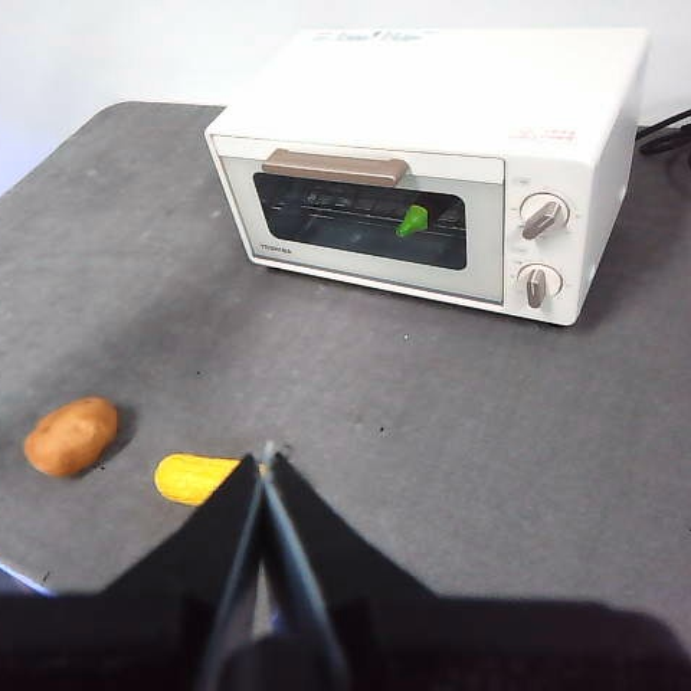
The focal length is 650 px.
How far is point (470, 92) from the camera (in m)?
0.569
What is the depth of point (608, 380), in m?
0.580
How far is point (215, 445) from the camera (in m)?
0.635
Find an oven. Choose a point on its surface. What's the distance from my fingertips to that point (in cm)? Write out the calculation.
Where the fingertips would meet: pixel (265, 468), depth ≈ 13.4 cm
Oven: pixel (428, 157), depth ≈ 53.7 cm
Ahead = object depth - fingertip depth = 53.7 - 13.4 = 40.3 cm
Right of the fingertips ≈ 13.4 cm
Down from the fingertips ≈ -17.9 cm
Distance = √(ahead² + right² + down²) = √(40.3² + 13.4² + (-17.9)²) = 46.1 cm
